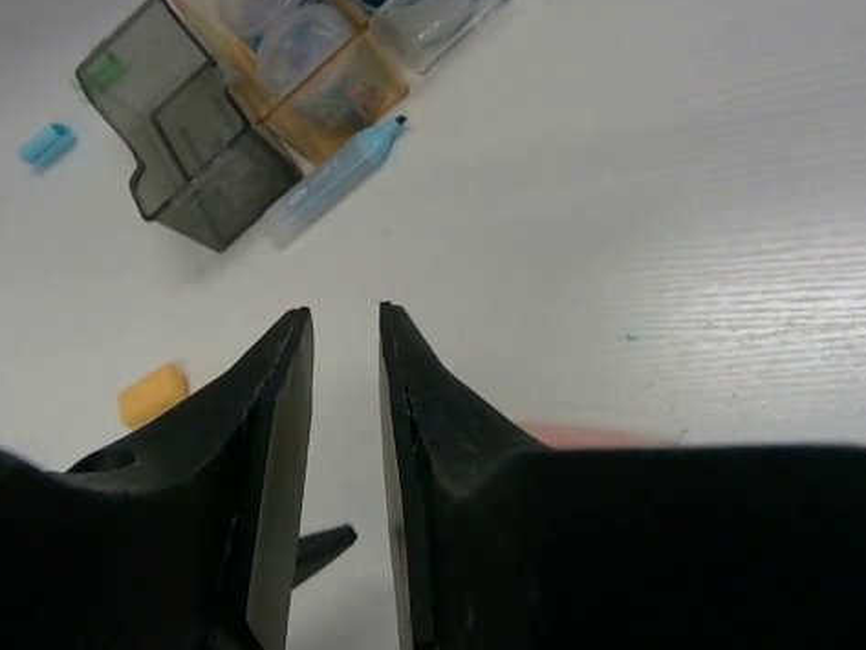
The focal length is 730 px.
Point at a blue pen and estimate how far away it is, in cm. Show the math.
Pixel: (368, 151)
Opposite edges: (270, 234), (405, 118)
Apparent span = √((405 - 270)² + (234 - 118)²) = 178 px
Actual span ≈ 10.3 cm
Depth = focal length · actual span / apparent span = 730 · 10.3 / 178 = 42.2 cm
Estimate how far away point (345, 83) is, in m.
0.396
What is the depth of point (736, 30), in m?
0.348
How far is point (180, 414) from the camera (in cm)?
9.1
